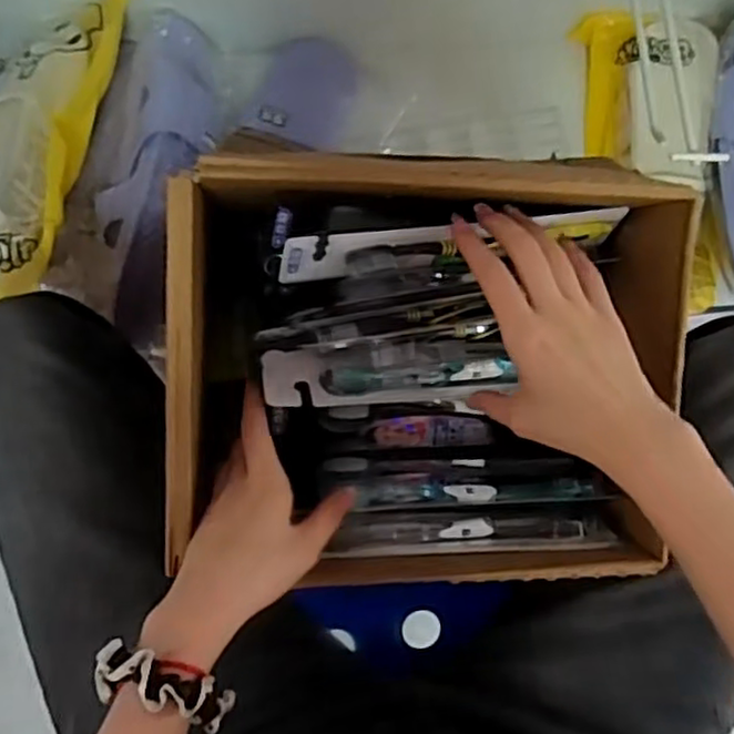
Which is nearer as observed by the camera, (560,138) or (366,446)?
(366,446)

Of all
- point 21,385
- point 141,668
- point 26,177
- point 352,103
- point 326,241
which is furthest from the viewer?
point 352,103

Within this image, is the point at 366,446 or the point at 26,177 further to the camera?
the point at 26,177

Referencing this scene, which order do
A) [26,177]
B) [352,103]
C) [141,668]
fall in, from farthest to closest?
1. [352,103]
2. [26,177]
3. [141,668]

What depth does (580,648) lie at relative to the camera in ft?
1.467

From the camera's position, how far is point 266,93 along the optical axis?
33.42 inches

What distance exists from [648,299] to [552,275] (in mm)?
109

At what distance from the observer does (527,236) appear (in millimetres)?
416

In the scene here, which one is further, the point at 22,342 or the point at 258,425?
the point at 22,342

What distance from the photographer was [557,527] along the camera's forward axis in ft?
1.586

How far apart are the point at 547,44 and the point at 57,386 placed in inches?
26.39

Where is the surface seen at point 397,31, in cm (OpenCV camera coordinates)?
(3.4, -37.6, 82.9)

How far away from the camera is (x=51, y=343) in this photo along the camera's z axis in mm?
508

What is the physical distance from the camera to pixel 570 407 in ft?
1.252

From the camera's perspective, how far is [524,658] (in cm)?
45.1

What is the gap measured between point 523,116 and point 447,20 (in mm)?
140

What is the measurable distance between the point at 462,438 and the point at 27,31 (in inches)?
25.59

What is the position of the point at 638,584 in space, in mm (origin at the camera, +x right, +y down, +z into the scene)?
(168, 135, 457)

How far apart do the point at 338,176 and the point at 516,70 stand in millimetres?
527

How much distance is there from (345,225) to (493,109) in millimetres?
476

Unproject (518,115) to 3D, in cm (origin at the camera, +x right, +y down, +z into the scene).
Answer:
(17.8, -29.5, 86.8)

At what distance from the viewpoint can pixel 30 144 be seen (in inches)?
27.41

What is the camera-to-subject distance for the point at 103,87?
745 millimetres
